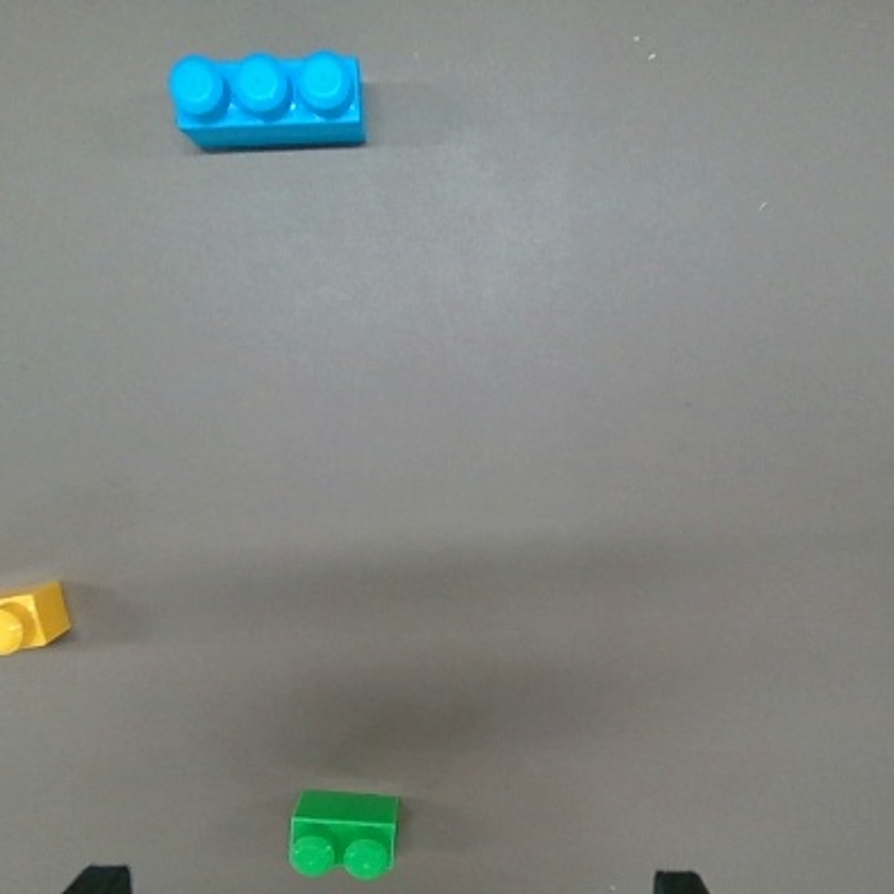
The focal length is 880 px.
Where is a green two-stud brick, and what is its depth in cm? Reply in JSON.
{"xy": [344, 831], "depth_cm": 52.8}
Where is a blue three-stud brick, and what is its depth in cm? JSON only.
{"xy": [267, 103], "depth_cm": 43.8}
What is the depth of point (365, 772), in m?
0.562
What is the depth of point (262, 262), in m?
0.499
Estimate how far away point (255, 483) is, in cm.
52.4
